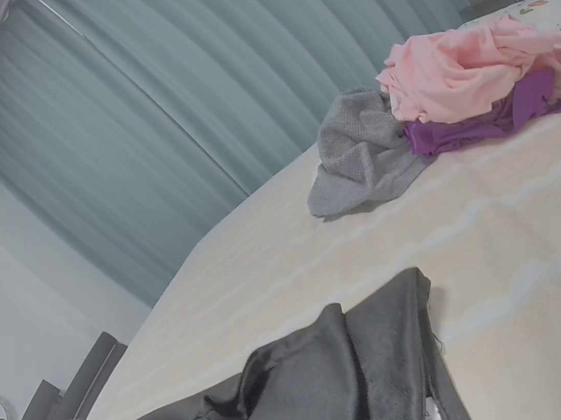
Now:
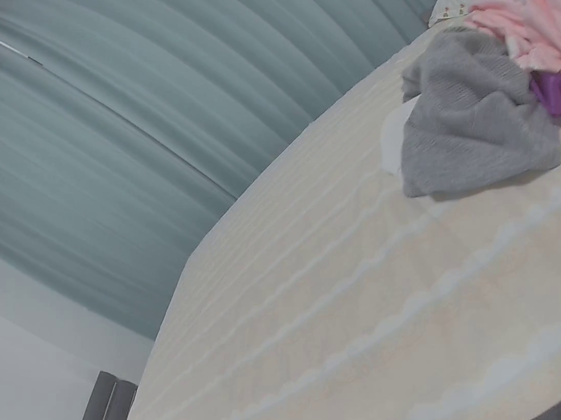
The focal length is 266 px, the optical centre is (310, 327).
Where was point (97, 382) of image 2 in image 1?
[97, 341]
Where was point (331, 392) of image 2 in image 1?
[220, 337]
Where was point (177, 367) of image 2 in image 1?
[158, 326]
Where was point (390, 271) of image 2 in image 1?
[277, 266]
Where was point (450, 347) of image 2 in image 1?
[274, 312]
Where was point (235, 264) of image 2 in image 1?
[219, 252]
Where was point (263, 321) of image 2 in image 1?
[213, 294]
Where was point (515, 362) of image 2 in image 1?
[293, 321]
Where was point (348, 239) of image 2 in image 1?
[274, 243]
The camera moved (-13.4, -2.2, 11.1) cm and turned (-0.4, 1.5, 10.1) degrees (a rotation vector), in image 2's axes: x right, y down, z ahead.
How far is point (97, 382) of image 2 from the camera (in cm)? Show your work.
Match in image 1: (97, 341)
Lens distortion: too large to triangulate
Depth ≈ 176.2 cm
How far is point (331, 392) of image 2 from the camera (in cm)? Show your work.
Match in image 1: (220, 337)
Lens distortion: small
With the camera's turn undone = (220, 337) rotated by (0.4, -1.5, -10.1) degrees = (215, 352)
Disparity in x = 215 - 331 = -116 px
Pixels from centre = 215 - 310 = -95 px
Depth = (focal length · move right - pixels from centre · move ahead) / disparity = (266 · (-13.4) - (-95) · 11.1) / (-116) = (-3564.4 - (-1054.5)) / (-116) = -2509.9 / (-116) = 21.6 cm
